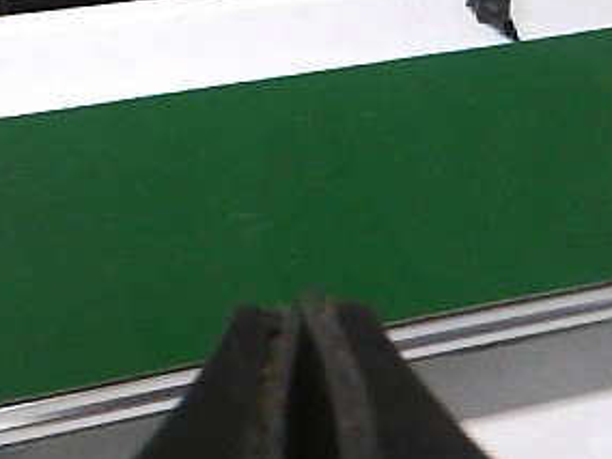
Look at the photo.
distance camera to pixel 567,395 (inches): 18
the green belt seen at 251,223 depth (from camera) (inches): 17
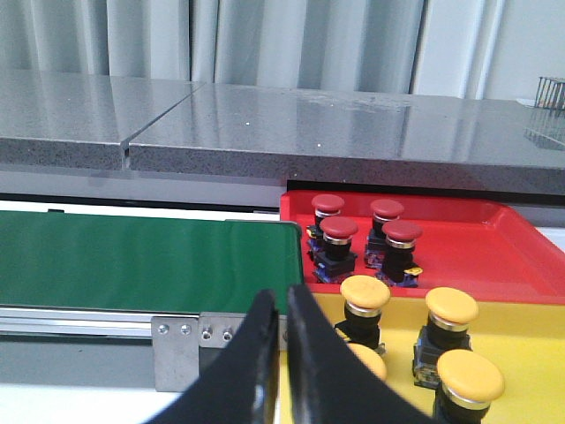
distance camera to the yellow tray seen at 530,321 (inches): 16
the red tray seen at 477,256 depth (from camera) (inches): 21
